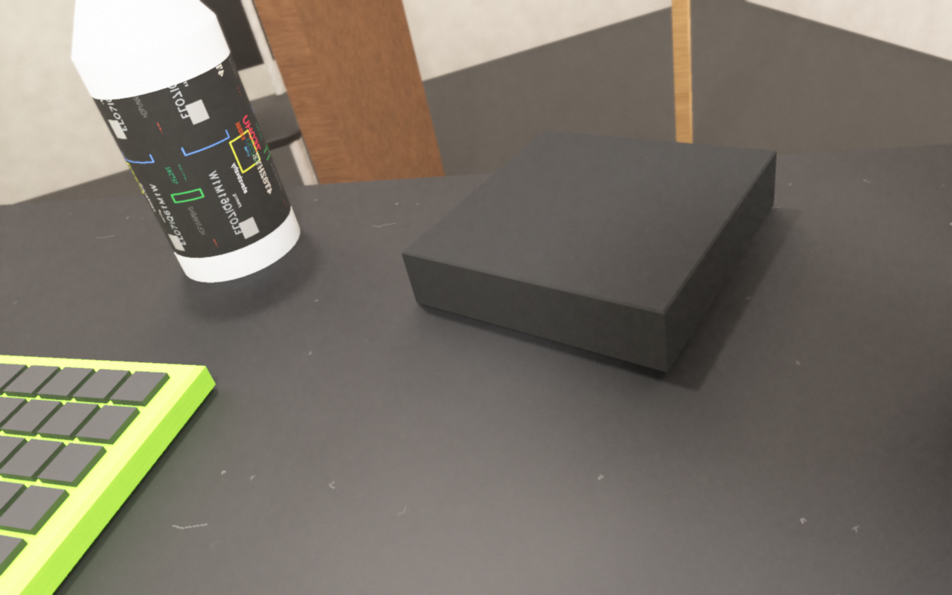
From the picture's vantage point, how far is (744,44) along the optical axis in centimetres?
306.9

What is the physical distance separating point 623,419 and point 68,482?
0.619 feet

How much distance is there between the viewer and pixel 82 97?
3127 mm

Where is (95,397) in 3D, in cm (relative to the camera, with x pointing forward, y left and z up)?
(27.5, 14.8, -3.9)

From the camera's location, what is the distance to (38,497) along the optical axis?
23.6 cm

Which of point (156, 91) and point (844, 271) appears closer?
point (844, 271)

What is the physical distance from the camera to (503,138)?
2.773 meters

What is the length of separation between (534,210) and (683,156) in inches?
2.90

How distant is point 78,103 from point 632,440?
11.627 feet

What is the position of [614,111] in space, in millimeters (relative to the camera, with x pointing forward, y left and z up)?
(2770, -543, 727)

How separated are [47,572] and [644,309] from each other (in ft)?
0.679

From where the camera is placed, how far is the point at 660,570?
19.0 cm

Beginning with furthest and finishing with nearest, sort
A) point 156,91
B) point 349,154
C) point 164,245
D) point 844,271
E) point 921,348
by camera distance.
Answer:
1. point 349,154
2. point 164,245
3. point 156,91
4. point 844,271
5. point 921,348

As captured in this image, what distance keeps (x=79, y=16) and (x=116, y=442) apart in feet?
0.599

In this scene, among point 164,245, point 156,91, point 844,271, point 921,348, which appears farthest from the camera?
point 164,245

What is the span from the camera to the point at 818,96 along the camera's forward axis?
8.302ft

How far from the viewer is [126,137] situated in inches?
12.66

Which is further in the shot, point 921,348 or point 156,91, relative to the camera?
point 156,91

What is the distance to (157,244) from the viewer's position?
1.360 feet

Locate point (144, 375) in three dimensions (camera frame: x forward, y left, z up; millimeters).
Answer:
(281, 131, -31)

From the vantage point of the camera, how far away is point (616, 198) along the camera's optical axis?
0.298 meters

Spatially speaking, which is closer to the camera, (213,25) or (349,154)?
(213,25)
